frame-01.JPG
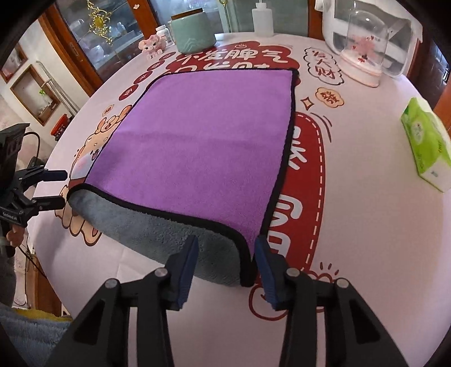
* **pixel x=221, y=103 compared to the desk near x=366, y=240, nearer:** the desk near x=366, y=240
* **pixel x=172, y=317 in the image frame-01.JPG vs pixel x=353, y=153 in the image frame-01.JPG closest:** pixel x=172, y=317 in the image frame-01.JPG
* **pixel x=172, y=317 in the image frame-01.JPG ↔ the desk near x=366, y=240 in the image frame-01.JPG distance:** 0.21 meters
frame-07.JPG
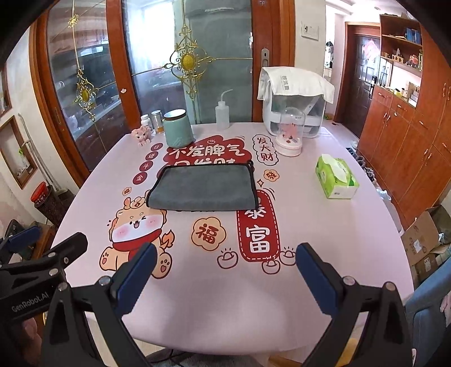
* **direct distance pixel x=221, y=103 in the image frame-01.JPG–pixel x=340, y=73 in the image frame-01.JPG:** 0.28 meters
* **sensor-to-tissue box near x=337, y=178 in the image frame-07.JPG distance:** 0.41 meters
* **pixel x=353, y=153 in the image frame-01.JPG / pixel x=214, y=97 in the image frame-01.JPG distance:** 0.21 meters
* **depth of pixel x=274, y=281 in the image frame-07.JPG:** 0.31 meters
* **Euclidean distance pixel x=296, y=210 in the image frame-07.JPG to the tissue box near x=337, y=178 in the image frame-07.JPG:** 0.15 meters
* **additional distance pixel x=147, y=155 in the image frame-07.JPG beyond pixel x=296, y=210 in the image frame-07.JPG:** 0.22 meters
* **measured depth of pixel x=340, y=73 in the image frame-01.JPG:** 0.24 meters
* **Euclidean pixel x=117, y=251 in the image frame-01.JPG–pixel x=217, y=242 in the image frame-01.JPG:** 0.13 meters
